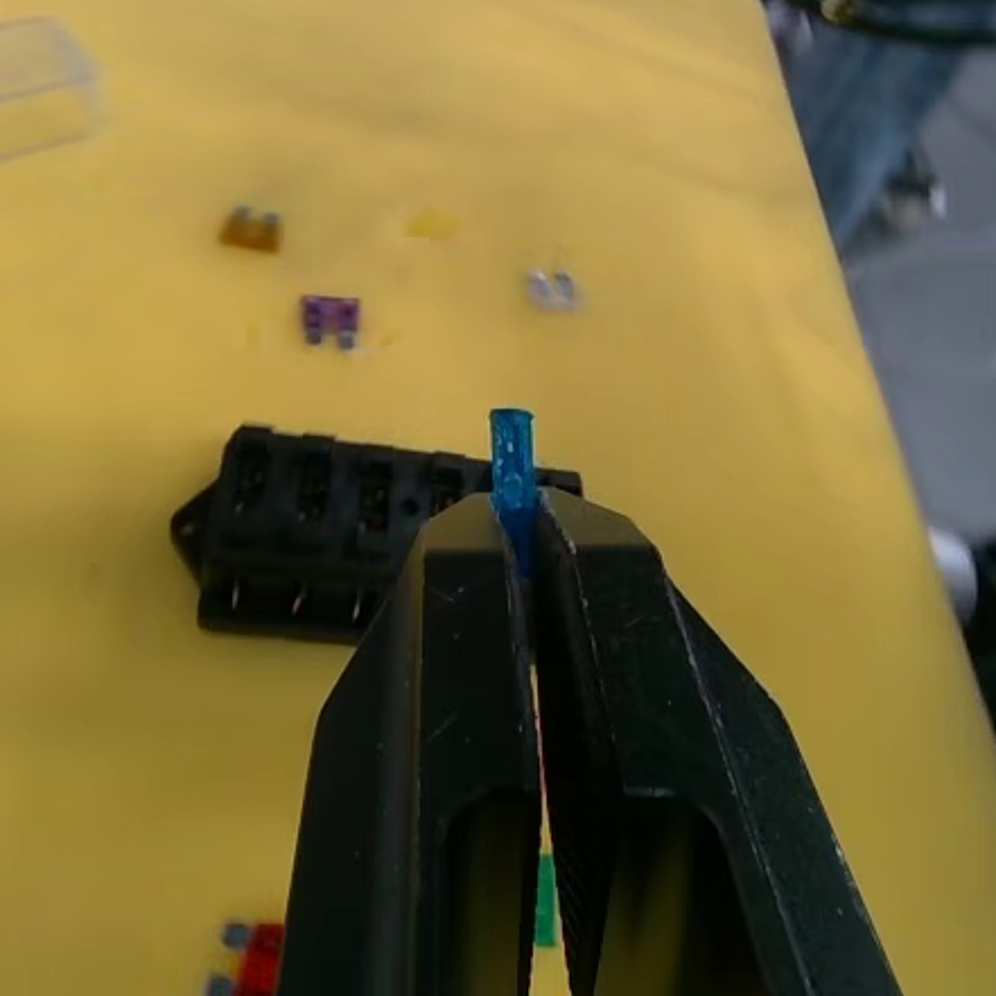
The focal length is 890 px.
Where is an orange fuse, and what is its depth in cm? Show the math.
Pixel: (247, 231)
Endpoints: (224, 223), (281, 235)
Size in pixels = sqrt((281 - 224)^2 + (235 - 223)^2) = 58 px
Physical size: about 1.9 cm
Distance from the camera = focal length * physical size / size in pixels = 890 * 1.9 / 58 = 29.2 cm
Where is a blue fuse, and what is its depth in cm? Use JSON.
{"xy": [513, 455], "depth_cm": 9.5}
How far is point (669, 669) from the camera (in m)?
0.065
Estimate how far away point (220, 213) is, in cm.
29.9
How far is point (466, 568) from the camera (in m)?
0.072
